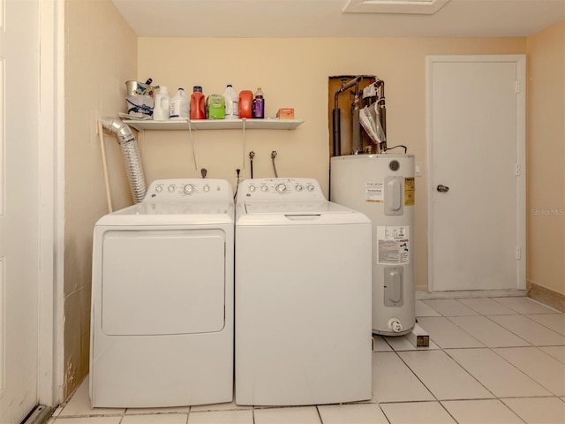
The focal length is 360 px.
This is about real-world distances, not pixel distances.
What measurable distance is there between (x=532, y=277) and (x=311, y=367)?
8.18 ft

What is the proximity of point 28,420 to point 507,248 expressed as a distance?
344 centimetres

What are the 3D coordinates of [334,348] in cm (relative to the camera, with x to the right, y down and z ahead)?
(24, 62, 167)

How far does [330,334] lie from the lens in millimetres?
1664

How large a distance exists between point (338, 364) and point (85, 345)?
4.31 ft

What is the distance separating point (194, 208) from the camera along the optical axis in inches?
74.2

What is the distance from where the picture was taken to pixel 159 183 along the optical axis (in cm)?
239

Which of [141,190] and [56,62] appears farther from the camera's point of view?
[141,190]

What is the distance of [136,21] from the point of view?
8.58 feet

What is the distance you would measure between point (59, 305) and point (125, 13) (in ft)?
6.48

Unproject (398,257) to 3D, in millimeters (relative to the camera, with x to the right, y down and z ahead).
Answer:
(719, 281, 2260)

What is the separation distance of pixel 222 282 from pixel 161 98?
1640 millimetres

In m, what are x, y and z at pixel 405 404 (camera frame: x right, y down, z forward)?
(0.57, 0.88, 1.68)

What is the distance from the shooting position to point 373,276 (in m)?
2.29

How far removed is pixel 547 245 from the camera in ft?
9.76

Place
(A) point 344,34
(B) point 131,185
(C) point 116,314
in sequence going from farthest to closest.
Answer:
(A) point 344,34, (B) point 131,185, (C) point 116,314

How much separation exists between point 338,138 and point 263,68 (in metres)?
0.82

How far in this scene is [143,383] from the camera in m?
1.62

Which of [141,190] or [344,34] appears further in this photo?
[344,34]

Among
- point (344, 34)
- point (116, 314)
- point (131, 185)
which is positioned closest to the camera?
point (116, 314)

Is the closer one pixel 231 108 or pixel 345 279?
pixel 345 279

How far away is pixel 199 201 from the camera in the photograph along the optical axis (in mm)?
2332

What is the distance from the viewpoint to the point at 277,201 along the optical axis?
2.38m
